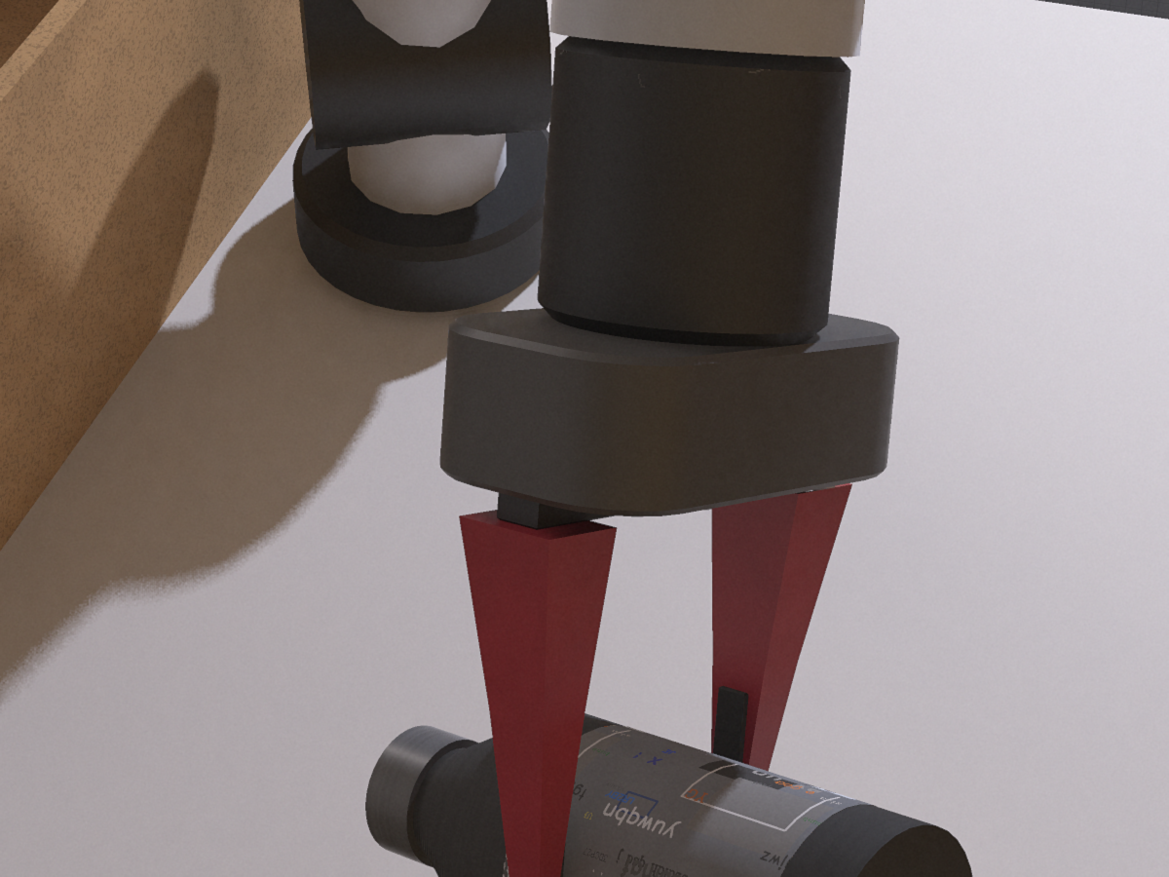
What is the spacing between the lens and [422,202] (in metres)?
1.01

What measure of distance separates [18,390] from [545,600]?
0.46 metres

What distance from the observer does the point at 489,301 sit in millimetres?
1030

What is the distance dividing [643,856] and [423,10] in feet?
1.56

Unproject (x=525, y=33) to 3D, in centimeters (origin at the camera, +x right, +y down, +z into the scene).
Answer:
(-2.1, -14.7, 95.0)

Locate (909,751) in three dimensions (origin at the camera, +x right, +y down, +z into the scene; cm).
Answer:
(11.0, 10.6, 88.6)

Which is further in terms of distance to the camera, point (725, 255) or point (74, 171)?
point (74, 171)

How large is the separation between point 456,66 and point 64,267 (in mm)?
158

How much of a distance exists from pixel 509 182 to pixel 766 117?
1.732ft

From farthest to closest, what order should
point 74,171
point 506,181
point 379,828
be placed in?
point 506,181 → point 74,171 → point 379,828

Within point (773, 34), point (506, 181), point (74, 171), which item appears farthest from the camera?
point (506, 181)

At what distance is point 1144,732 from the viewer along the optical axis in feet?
2.93

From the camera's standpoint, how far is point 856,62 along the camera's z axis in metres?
1.13

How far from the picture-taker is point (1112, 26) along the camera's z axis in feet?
3.78

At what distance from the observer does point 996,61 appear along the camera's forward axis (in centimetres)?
113.5

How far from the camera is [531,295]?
40.65 inches

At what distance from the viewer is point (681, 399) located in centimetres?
49.5

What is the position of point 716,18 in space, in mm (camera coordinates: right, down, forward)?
(25, -80, 496)

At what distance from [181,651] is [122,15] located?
0.22m

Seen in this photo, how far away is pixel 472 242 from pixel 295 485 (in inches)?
4.69

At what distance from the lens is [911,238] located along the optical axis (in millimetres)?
1058

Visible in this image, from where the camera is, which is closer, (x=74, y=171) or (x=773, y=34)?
(x=773, y=34)
